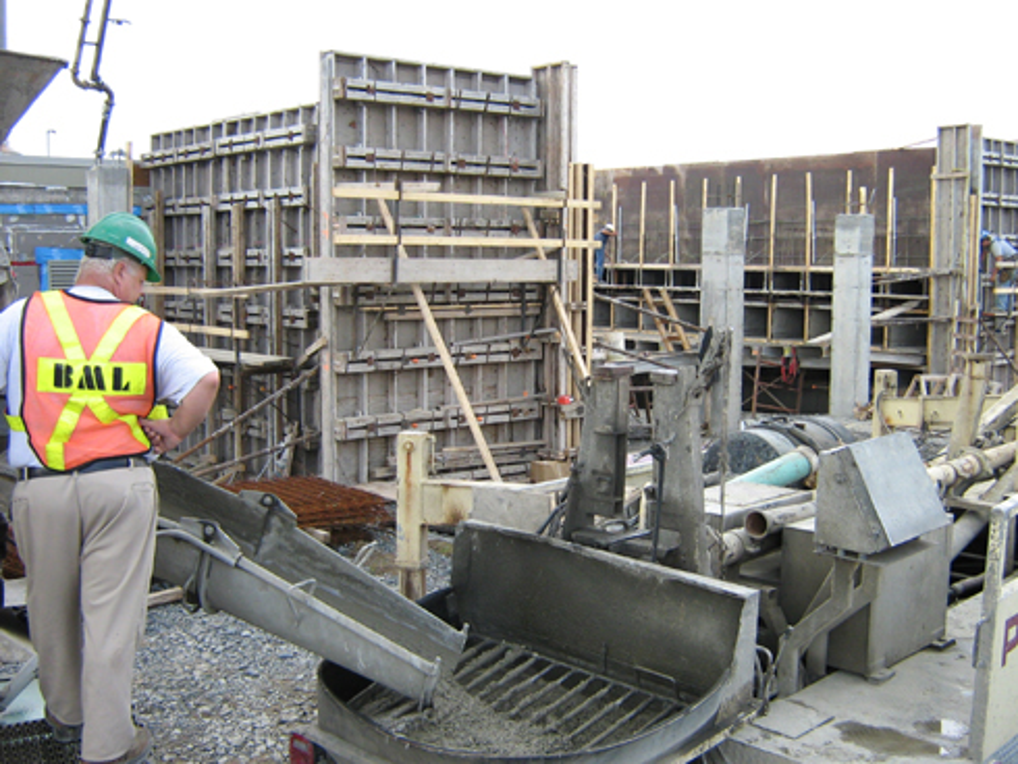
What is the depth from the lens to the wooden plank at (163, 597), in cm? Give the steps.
Opposite edges: (147, 601), (183, 593)
Physical size across the line of sight ≈ 27.2 cm
Size in pixels = √((183 - 147)² + (601 - 593)²) = 37 px
Focal length ≈ 1100 px
Depth = focal length × physical size / size in pixels = 1100 × 27.2 / 37 = 808.6 cm
